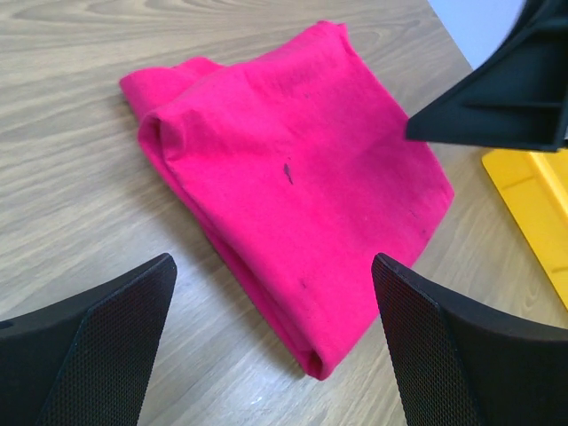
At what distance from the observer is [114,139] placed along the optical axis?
0.220 m

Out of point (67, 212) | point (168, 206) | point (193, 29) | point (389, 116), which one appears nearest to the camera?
point (67, 212)

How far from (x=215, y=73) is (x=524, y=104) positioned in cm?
19.0

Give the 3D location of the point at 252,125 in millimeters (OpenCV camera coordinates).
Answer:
(-23, -63, 240)

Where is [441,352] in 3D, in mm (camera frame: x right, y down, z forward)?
(37, 33, 83)

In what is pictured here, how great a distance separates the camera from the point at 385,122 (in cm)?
33.2

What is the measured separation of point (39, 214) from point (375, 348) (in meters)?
0.244

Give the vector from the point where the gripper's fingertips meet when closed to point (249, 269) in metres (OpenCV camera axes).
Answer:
(-0.017, 0.015, 0.078)

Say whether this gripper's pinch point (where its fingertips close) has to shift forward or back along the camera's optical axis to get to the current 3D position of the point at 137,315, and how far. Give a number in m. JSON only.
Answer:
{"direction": "back", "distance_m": 0.038}

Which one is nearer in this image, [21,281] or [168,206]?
[21,281]

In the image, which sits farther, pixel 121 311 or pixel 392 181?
pixel 392 181

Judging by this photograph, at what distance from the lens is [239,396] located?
0.207 meters

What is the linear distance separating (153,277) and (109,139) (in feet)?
0.436

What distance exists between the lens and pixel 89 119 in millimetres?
216

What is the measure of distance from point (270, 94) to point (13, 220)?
0.603 feet

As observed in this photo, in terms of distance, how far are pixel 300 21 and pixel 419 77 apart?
0.191m

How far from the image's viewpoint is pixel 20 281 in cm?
17.1

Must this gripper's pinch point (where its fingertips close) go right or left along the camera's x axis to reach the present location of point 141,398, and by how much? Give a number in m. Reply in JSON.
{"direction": "left", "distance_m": 0.042}

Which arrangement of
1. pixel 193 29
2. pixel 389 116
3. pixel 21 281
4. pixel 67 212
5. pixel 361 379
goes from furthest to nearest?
pixel 389 116 > pixel 193 29 > pixel 361 379 > pixel 67 212 > pixel 21 281

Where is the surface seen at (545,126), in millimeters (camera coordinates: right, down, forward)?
(140, -49, 185)

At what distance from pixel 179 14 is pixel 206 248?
0.198m

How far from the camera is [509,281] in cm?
40.7

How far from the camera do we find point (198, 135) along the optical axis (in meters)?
0.207

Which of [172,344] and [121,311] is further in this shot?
[172,344]

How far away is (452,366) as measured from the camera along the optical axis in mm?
78

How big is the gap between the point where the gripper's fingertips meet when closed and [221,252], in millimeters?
84

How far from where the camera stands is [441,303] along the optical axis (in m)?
0.088
